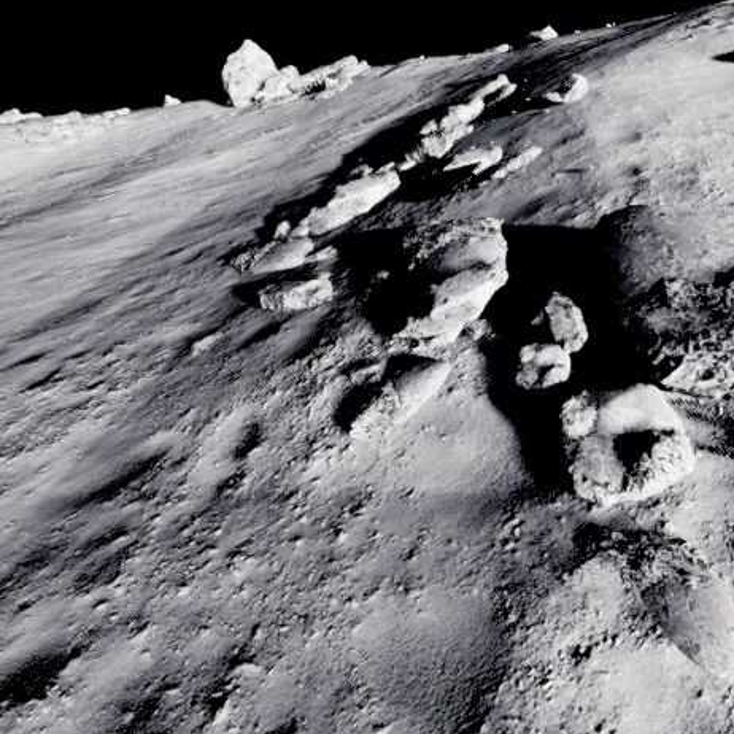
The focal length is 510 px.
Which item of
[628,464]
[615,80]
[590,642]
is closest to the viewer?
[590,642]

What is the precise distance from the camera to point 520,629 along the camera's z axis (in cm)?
307

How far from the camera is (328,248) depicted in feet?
27.2

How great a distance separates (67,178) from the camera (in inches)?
905

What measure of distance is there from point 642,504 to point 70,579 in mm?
4523

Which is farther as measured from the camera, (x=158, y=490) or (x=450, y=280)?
(x=450, y=280)

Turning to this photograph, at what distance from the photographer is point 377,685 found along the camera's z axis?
302 centimetres

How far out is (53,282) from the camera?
37.6 feet

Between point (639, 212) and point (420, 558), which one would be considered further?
point (639, 212)

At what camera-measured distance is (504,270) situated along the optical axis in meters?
5.33

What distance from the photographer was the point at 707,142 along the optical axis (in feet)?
23.0

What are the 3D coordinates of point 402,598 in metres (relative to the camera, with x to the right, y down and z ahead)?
(0.24, 1.53, 3.44)

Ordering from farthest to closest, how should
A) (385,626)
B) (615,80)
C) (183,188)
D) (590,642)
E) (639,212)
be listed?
1. (183,188)
2. (615,80)
3. (639,212)
4. (385,626)
5. (590,642)

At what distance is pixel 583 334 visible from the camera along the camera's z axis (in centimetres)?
446

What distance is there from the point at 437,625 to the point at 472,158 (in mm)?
7624

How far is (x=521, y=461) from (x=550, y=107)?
28.7ft

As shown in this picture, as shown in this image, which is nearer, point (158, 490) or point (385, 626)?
point (385, 626)

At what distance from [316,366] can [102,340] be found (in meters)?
4.40

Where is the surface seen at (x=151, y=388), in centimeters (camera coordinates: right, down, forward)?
(-277, 26, 668)

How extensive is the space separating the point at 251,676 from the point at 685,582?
2691 millimetres

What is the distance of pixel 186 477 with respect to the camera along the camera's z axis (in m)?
5.06

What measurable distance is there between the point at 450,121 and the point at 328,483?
31.0ft

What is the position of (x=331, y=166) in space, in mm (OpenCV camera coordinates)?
(-1018, -5849, 14527)
